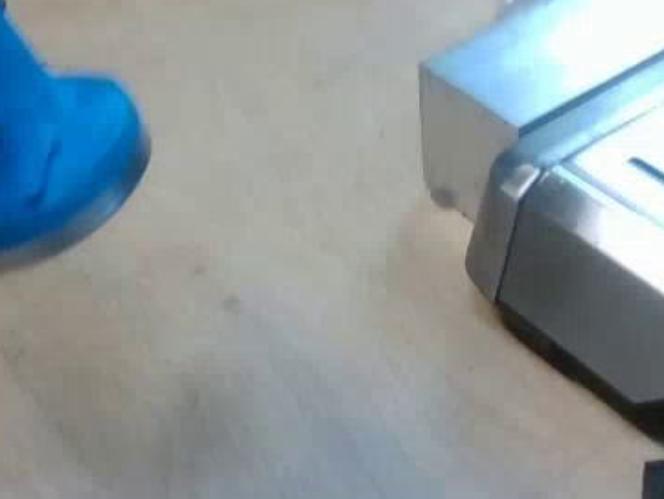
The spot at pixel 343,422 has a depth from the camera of 33.3 cm.
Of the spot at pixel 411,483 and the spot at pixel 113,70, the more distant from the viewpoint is the spot at pixel 113,70.
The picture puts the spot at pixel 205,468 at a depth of 32.6 cm.
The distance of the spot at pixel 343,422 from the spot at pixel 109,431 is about 7.2 cm.
